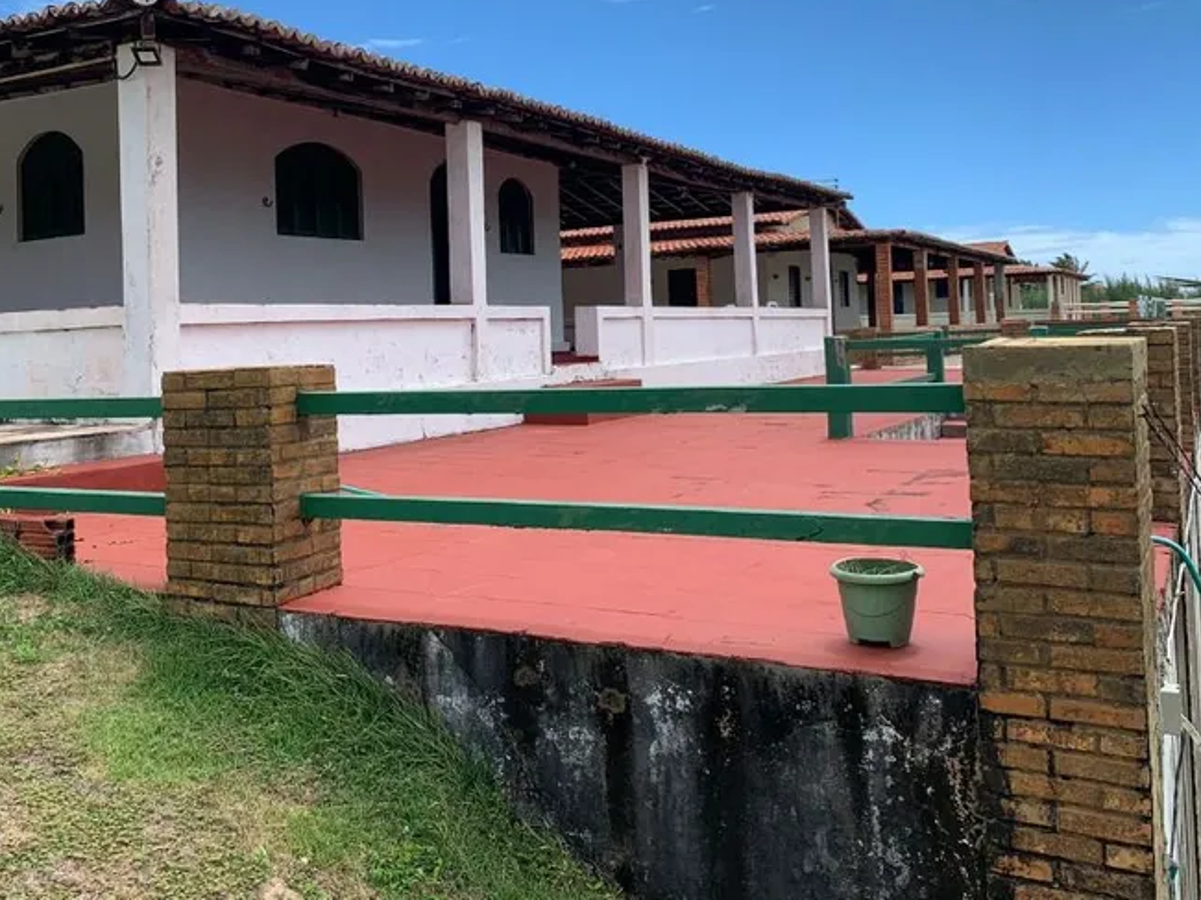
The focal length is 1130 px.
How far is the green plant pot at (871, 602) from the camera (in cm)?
327.7
